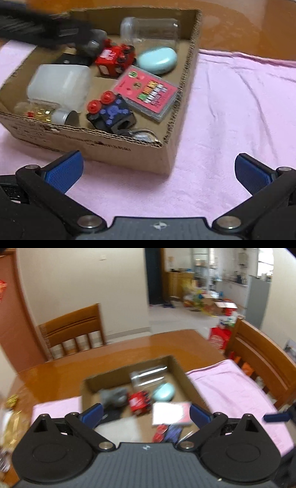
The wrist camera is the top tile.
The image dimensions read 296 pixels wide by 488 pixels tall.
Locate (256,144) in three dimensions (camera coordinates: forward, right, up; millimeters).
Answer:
(272, 134, -33)

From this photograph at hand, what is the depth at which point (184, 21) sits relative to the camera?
35.6 cm

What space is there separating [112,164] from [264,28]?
380 mm

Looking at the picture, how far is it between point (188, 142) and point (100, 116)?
0.115 m

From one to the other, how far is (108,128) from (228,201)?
162 millimetres

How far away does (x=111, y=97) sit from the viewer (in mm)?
289

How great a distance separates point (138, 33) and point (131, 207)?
0.255m

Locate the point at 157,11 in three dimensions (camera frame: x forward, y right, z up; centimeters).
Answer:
(35.4, 1.4, 17.5)

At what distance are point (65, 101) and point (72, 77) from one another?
0.114ft

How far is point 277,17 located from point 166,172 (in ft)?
1.365

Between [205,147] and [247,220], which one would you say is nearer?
[247,220]

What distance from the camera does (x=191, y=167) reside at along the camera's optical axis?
0.273 m

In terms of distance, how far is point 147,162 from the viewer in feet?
0.801

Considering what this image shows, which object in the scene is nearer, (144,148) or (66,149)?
(144,148)

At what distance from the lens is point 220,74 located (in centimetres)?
34.5

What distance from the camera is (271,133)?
275 millimetres

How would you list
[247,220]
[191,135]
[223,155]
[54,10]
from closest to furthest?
[247,220]
[223,155]
[191,135]
[54,10]

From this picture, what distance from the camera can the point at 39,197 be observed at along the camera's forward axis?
0.070 m

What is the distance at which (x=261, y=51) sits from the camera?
0.367m

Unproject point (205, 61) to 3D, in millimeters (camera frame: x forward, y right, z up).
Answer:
(365, 92, 94)

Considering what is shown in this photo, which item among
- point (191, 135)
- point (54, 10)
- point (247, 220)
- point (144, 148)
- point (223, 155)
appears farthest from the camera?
point (54, 10)

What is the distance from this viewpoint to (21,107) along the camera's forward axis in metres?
0.293

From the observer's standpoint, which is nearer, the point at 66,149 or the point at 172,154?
the point at 172,154
